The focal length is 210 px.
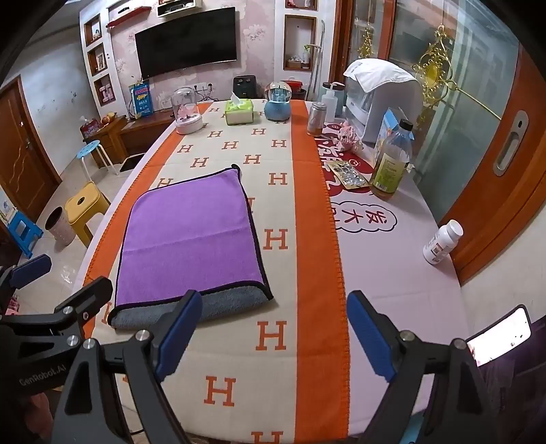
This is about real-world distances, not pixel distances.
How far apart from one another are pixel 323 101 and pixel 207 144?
46.3 cm

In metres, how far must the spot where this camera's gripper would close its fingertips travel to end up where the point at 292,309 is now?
0.201

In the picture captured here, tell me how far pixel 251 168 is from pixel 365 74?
0.465 metres

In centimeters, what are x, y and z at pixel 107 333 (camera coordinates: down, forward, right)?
(18.0, 25.9, -30.5)

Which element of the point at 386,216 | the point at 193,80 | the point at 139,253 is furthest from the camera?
the point at 193,80

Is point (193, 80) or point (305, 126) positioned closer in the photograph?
point (305, 126)

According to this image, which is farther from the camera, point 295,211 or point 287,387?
point 295,211

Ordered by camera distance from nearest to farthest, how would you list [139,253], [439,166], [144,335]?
1. [144,335]
2. [139,253]
3. [439,166]

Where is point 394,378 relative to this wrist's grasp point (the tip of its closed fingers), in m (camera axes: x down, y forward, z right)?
(0.017, -0.075, 0.044)

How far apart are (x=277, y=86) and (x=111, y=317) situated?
31.49 inches

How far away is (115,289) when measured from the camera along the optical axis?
311 millimetres

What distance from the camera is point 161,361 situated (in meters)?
0.063

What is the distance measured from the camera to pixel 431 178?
58.7cm

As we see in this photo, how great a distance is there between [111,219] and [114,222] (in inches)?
0.79

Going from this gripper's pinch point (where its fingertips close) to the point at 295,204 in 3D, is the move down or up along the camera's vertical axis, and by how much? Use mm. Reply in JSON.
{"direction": "up", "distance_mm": 101}

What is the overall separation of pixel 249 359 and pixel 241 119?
0.723 metres

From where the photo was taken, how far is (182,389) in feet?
0.742

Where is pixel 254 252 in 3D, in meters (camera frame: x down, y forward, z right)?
(0.031, 0.367, -0.034)

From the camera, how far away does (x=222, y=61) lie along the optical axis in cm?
149.0

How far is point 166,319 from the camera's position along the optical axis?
3.39 inches

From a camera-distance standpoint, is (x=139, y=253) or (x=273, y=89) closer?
(x=139, y=253)

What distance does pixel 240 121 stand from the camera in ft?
2.204

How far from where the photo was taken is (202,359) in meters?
0.259

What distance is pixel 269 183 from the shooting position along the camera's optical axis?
0.482 metres

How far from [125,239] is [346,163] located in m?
0.594

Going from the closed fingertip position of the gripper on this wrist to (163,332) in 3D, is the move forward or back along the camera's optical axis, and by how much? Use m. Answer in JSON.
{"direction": "back", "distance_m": 0.053}

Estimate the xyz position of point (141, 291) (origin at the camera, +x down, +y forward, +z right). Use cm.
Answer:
(10.1, 31.1, -23.8)
